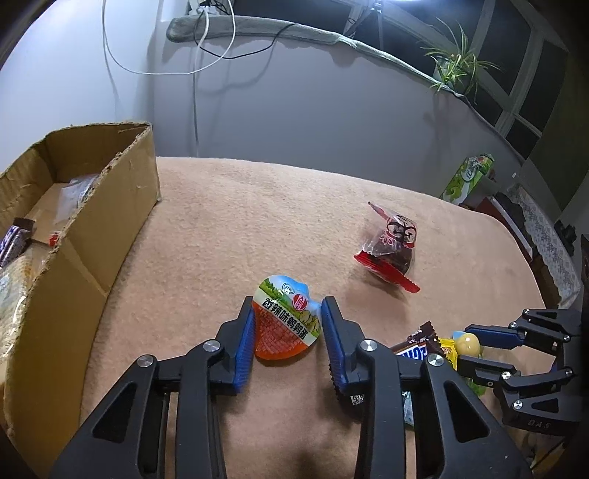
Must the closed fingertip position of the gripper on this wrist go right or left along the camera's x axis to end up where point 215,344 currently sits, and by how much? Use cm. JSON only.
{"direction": "left", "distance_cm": 2.8}

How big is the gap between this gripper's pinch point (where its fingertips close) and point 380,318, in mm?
64

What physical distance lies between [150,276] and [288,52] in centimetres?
57.7

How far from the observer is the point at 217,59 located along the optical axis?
1.309 feet

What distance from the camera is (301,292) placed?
0.114 m

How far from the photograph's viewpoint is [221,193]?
0.589 feet

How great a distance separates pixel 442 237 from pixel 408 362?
205 millimetres

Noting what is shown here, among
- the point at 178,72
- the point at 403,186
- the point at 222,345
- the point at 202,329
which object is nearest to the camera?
the point at 222,345

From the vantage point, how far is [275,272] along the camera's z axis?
0.476ft

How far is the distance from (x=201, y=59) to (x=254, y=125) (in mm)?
249

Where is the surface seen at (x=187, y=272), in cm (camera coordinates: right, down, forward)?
(-6.4, 1.7, 12.9)

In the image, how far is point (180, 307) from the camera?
4.52 inches

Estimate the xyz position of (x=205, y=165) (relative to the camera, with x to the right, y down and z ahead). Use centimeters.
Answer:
(-8.2, -7.6, 19.9)

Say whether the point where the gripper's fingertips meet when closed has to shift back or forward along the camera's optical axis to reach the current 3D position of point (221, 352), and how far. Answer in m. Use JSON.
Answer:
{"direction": "back", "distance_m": 0.055}

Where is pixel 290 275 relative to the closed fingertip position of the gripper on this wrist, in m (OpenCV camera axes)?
(0.000, -0.015, 0.016)

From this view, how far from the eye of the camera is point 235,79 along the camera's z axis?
0.453m

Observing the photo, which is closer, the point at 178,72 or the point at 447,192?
the point at 178,72

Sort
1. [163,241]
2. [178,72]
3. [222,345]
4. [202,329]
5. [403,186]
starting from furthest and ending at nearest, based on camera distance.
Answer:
[403,186]
[178,72]
[163,241]
[202,329]
[222,345]

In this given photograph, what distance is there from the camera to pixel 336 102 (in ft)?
1.715

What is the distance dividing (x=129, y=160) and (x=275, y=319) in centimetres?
12.0

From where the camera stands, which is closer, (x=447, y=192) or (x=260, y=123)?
(x=260, y=123)

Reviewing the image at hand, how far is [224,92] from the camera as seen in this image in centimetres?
47.7

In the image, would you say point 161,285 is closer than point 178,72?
Yes

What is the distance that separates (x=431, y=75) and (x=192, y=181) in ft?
2.576

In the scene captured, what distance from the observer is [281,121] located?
561 mm

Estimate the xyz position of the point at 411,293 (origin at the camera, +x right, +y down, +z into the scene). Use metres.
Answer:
(0.096, 0.039, 0.159)

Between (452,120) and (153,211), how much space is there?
2.851ft
